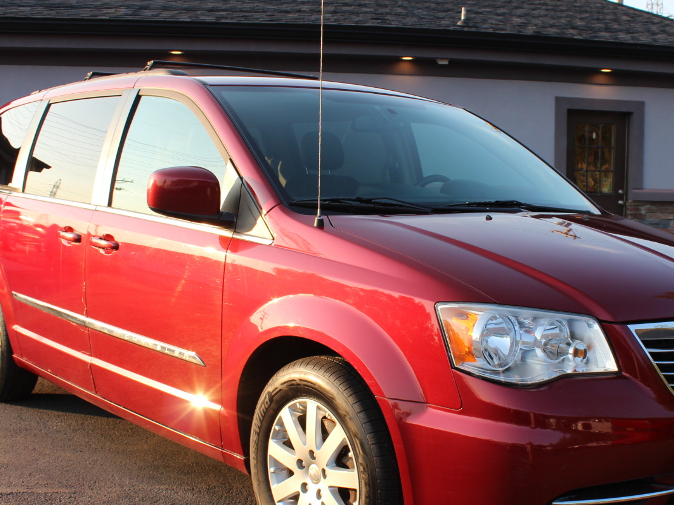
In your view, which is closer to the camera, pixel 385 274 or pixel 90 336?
pixel 385 274

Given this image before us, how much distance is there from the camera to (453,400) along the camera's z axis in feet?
8.06

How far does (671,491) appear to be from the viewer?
2.49 metres

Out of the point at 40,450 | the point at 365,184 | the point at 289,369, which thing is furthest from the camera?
the point at 40,450

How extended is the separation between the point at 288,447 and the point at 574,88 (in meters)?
11.0

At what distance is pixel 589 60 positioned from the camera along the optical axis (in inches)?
499

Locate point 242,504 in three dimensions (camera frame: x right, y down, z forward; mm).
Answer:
(-396, 1054, 3615)

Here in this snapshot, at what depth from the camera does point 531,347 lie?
246 cm

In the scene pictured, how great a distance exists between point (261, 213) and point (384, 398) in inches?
36.3

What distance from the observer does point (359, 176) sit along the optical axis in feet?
11.5

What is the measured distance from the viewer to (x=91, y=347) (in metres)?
3.99

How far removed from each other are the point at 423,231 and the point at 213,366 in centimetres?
95

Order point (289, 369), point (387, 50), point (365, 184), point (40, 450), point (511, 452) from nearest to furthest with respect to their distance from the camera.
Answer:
1. point (511, 452)
2. point (289, 369)
3. point (365, 184)
4. point (40, 450)
5. point (387, 50)

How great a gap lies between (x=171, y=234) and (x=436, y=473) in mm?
1550

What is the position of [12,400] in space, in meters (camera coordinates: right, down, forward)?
(-1.94, 0.89, 5.28)

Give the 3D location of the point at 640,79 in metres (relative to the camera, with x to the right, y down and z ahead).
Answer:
(4.60, -2.62, 13.05)

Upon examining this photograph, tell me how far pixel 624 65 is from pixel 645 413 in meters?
11.3

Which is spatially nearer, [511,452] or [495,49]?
[511,452]

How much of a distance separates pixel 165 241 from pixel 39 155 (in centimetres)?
160

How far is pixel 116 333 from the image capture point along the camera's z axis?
377 cm

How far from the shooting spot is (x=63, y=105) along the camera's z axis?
4689 millimetres

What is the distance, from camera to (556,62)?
12541mm

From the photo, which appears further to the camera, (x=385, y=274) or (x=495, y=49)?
(x=495, y=49)
